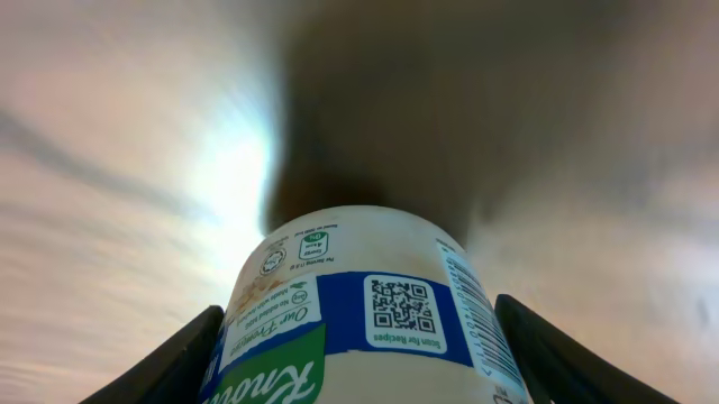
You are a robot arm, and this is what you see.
Q: Can you tell me whether the spot at 599,72 or the spot at 84,313 is closer to the camera? Tell me briefly.
A: The spot at 599,72.
Q: Tell me how far it is between the spot at 491,238 and the spot at 593,25. Answer in a sentence.
A: My estimate is 0.061 m.
Q: From this vantage point, how far off is the spot at 491,238? Answer in a sentence.
A: It's about 0.112 m away.
Q: If you stretched a string from the spot at 27,377 straight to the spot at 631,311, how long would it be? Tell me briefly.
A: Looks like 0.232 m.
Q: Tell me the distance from the camera to the spot at 631,311. Tell me briefly.
A: Somewhere near 0.126 m.
Q: checking depth order, the spot at 593,25 or the spot at 27,377 nearer the camera? Tell me briefly.
A: The spot at 593,25.
